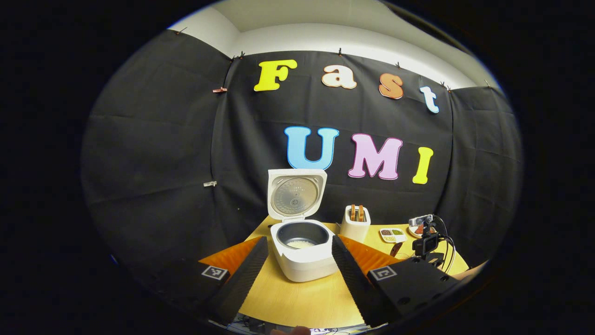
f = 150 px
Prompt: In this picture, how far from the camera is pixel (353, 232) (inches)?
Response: The depth is 24.4in.

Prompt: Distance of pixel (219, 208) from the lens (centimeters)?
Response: Pixel (219, 208) sits about 94.0cm away.

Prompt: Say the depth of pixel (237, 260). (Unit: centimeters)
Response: Its depth is about 9.2cm.

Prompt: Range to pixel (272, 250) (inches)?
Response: Estimated at 23.1in.

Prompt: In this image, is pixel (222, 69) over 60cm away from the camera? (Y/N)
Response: Y

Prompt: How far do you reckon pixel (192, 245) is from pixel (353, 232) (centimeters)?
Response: About 96.7cm apart.

